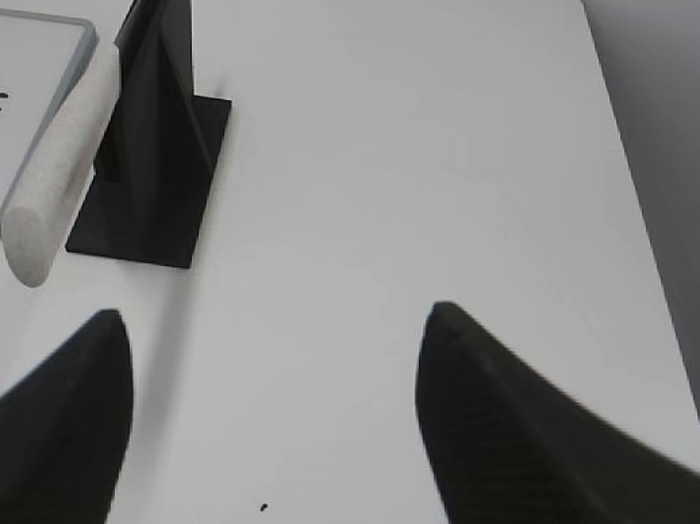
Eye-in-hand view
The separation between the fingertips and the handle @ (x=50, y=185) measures 6.4 in.
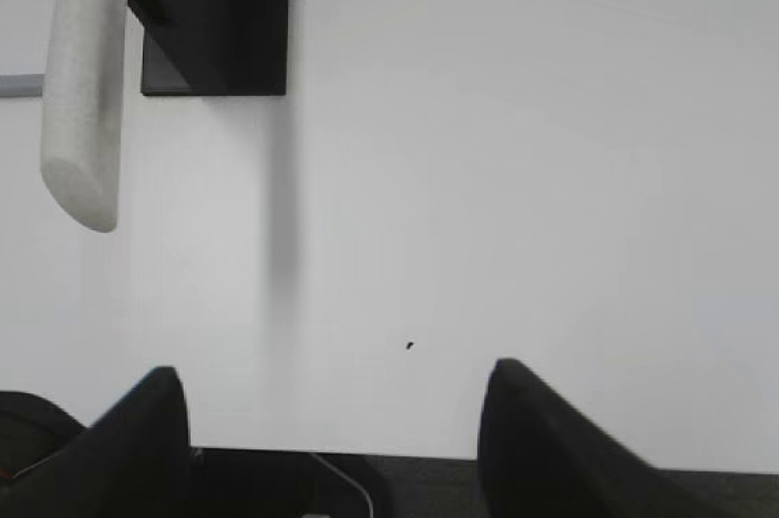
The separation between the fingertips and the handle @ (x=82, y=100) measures 5.5 in.
